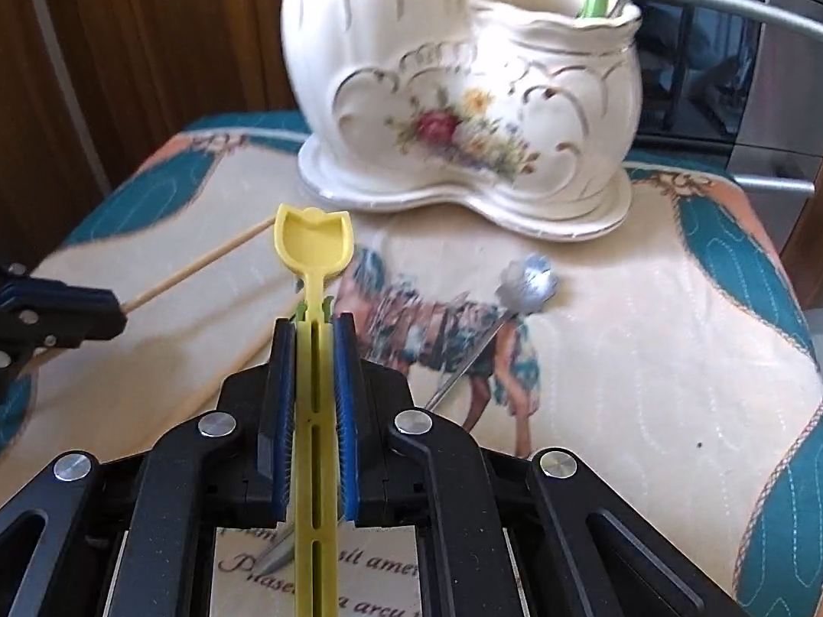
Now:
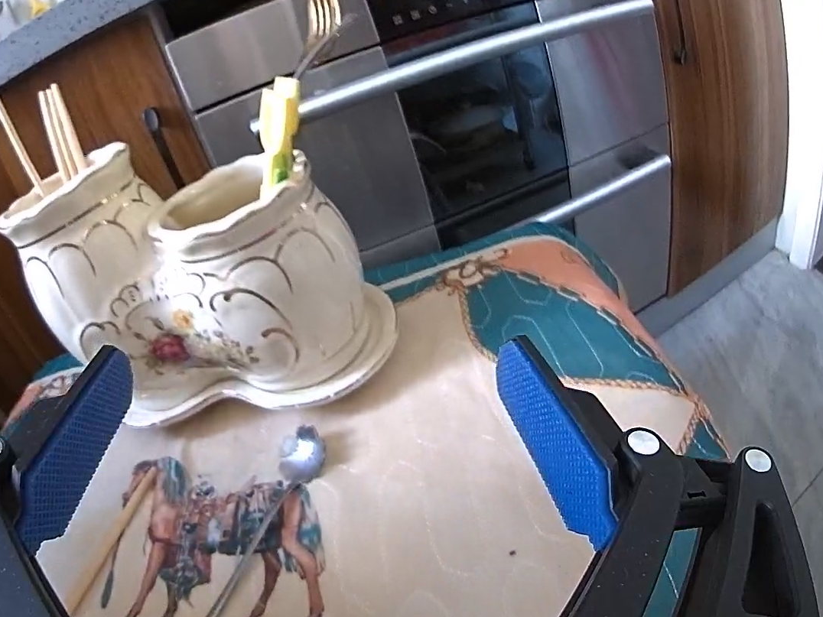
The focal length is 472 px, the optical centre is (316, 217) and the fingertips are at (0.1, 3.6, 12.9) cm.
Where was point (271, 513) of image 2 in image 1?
[485, 336]
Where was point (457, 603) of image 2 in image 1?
[654, 476]
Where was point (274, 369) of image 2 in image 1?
[535, 188]
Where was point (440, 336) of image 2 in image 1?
[654, 226]
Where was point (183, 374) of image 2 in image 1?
[425, 161]
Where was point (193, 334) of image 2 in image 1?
[477, 120]
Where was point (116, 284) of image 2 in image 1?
[418, 38]
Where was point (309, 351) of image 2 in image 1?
[578, 183]
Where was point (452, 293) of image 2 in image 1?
[665, 194]
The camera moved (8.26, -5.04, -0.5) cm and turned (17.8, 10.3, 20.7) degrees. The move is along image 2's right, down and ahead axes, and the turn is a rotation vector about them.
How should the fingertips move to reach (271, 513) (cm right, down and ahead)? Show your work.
Same point in image 1: (485, 336)
Lens distortion: too large to triangulate
Depth ≈ 17.9 cm
Right of the camera ≈ -2.0 cm
Down from the camera ≈ 13.1 cm
Offset = (right, down, depth) - fingertips = (-2.0, 13.1, 17.9) - (0.1, 3.6, 12.9) = (-2.1, 9.5, 5.0) cm
Between the fingers? no
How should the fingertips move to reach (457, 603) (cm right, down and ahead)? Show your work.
Same point in image 1: (654, 476)
Lens distortion: too large to triangulate
Depth ≈ 11.7 cm
Right of the camera ≈ 4.9 cm
Down from the camera ≈ 13.4 cm
Offset = (right, down, depth) - fingertips = (4.9, 13.4, 11.7) - (0.1, 3.6, 12.9) = (4.8, 9.8, -1.2) cm
Between the fingers? no
